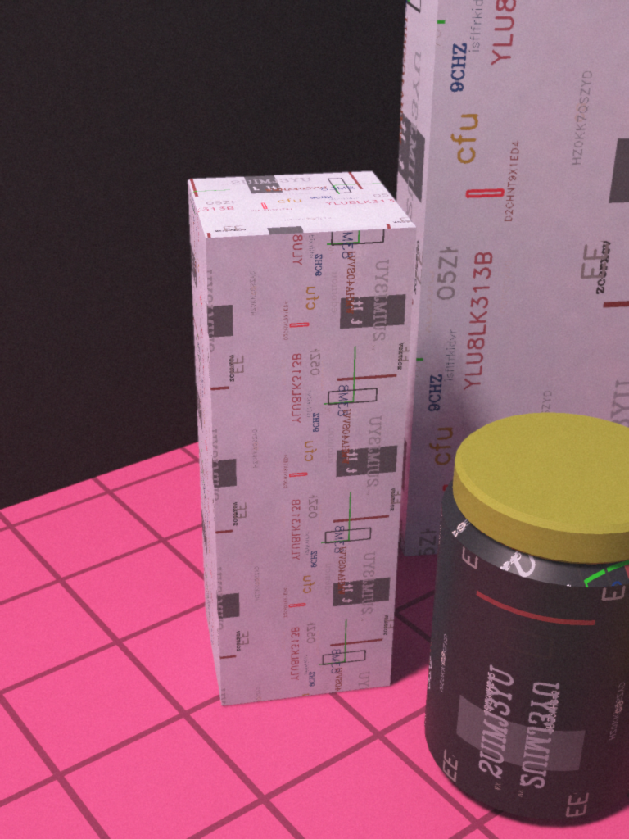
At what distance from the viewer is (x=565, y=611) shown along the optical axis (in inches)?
14.59

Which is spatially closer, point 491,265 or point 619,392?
point 491,265

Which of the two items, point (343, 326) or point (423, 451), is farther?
point (423, 451)

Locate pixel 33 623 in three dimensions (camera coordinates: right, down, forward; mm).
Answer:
(-127, 92, 518)

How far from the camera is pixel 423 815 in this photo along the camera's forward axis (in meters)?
0.424

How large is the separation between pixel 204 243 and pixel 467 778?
216 millimetres

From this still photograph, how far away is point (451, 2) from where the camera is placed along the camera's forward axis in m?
0.443

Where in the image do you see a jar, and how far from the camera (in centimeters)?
(534, 617), 37.5 centimeters

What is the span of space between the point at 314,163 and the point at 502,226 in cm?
17.7

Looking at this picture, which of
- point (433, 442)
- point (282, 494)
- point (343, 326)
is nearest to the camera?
point (343, 326)

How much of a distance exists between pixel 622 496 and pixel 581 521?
0.072 ft

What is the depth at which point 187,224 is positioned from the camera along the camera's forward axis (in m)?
0.601

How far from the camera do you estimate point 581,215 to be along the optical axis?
0.493 metres

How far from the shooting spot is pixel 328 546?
0.444 m

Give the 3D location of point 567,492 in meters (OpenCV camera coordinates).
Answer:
(0.083, 0.024, 0.378)

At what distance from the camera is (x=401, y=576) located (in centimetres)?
55.3

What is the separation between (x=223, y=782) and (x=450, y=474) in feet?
0.611

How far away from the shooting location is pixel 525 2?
1.465ft
